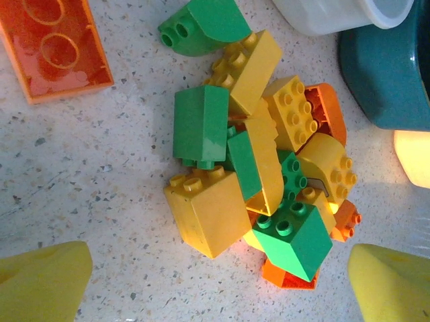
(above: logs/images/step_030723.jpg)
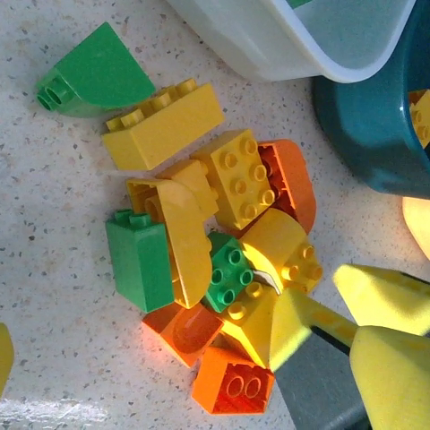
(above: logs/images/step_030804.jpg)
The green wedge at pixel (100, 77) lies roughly 9.8 cm from the fingertips.
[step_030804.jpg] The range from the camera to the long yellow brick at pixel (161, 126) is 14.7 cm.
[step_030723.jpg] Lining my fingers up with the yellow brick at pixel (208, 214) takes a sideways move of 0.5 cm left.
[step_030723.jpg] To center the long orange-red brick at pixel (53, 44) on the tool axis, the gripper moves 6.5 cm left and 6.7 cm up.
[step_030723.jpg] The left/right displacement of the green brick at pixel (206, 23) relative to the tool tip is 0.7 cm left.
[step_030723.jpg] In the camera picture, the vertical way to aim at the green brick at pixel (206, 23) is up.
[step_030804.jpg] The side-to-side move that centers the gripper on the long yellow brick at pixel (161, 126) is 0.9 cm left.
